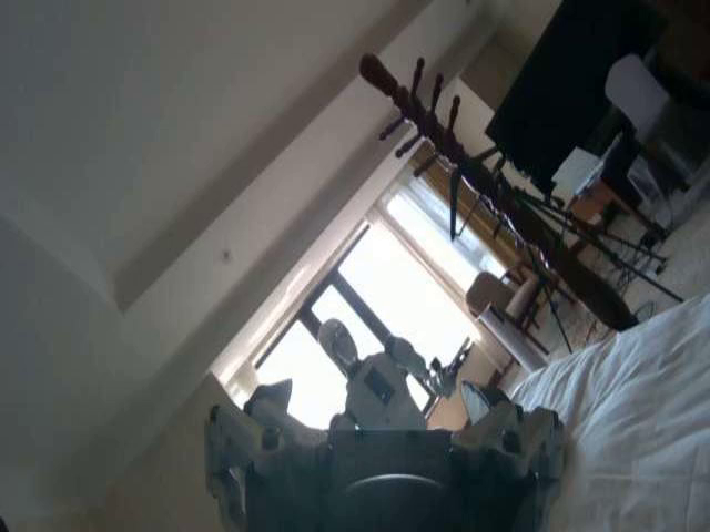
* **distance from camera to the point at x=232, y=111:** 2.33m
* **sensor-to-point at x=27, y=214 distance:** 1.58m
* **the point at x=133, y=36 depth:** 1.61m
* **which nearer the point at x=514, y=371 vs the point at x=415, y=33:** the point at x=415, y=33
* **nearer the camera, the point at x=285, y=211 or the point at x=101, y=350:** the point at x=101, y=350
